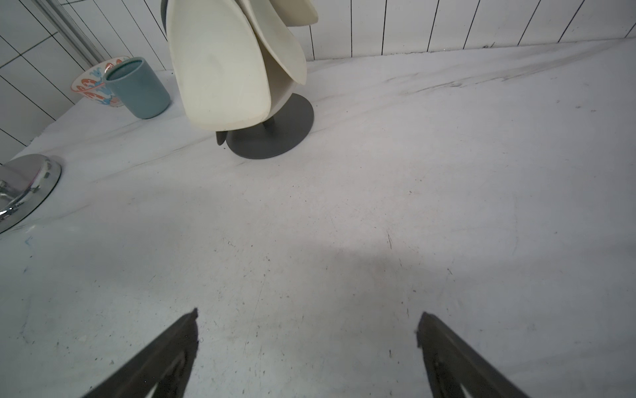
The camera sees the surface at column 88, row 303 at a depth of 23.8 cm.
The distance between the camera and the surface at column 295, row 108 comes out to 34.8 cm.
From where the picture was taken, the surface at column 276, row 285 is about 21.1 cm away.
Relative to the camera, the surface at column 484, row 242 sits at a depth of 19.5 cm.
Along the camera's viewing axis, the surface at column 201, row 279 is 22.9 cm out.
